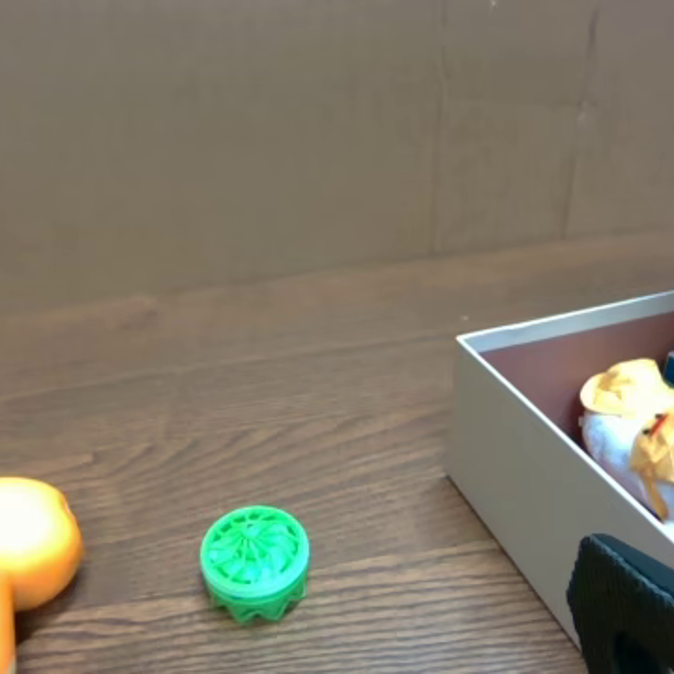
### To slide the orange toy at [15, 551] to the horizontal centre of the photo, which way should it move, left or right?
Right.

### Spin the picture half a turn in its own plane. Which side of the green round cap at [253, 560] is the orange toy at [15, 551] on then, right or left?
Right.

